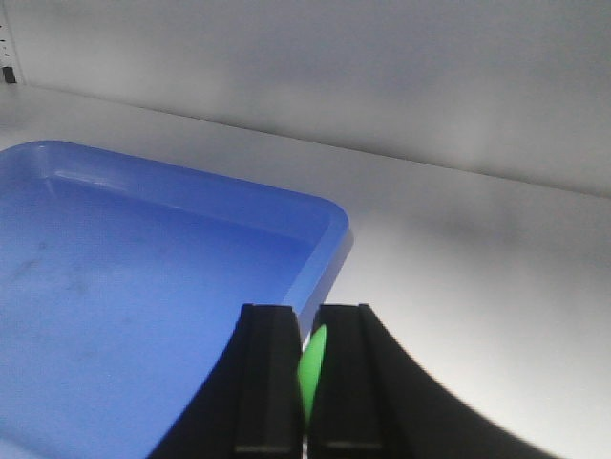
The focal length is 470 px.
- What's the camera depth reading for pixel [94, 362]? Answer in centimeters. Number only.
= 26.9
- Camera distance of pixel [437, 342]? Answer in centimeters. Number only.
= 29.5
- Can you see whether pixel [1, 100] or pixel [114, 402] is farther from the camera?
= pixel [1, 100]
